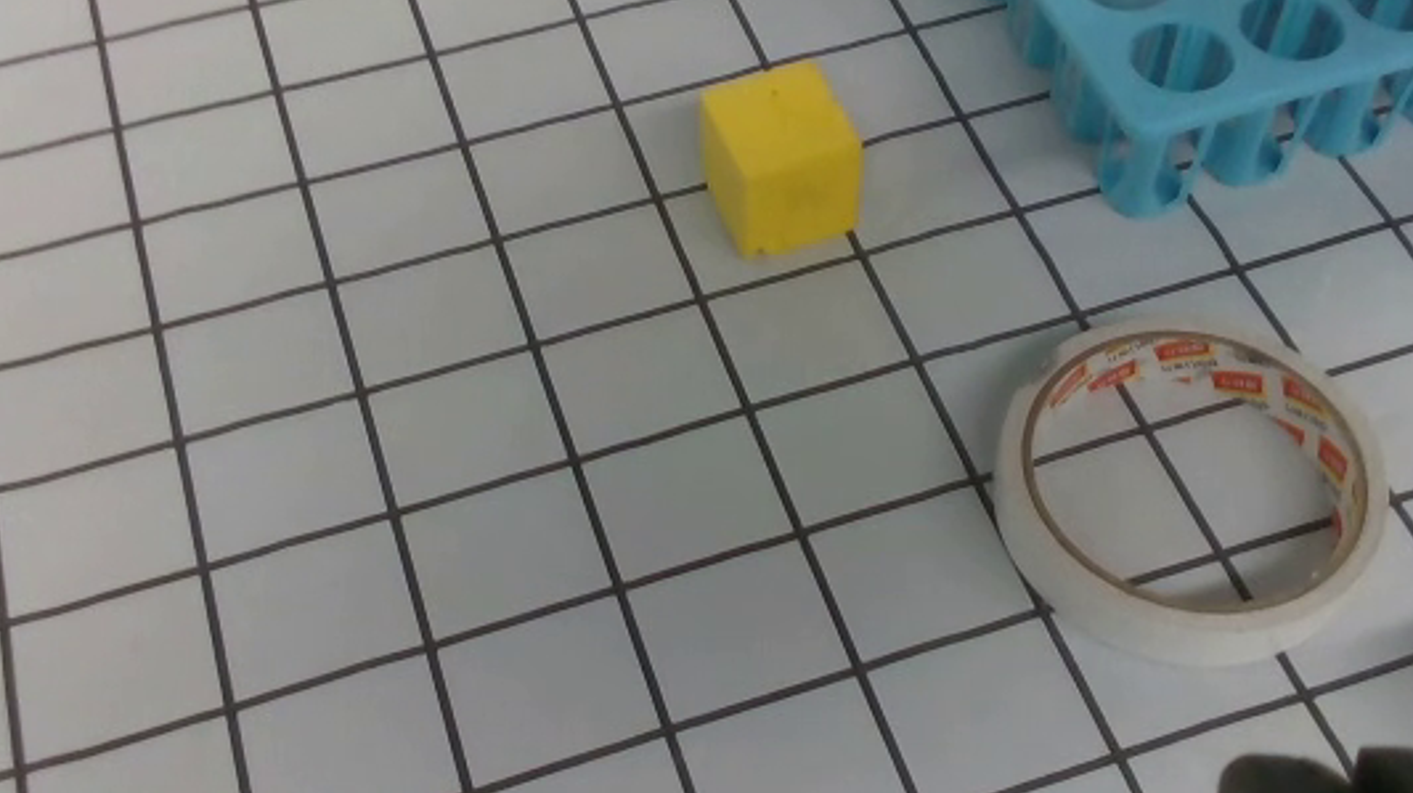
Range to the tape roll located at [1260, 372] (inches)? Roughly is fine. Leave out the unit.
17

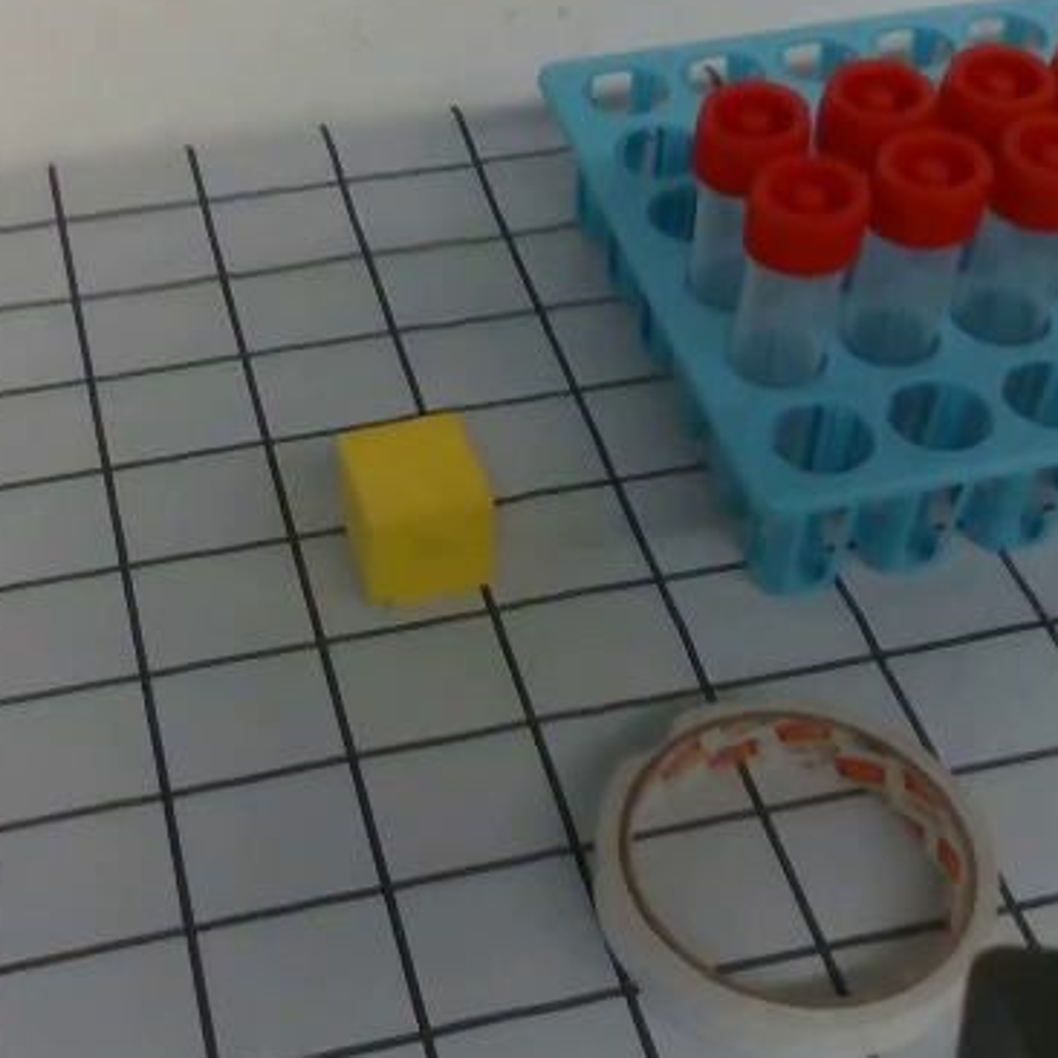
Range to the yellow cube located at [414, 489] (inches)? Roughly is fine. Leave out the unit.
19

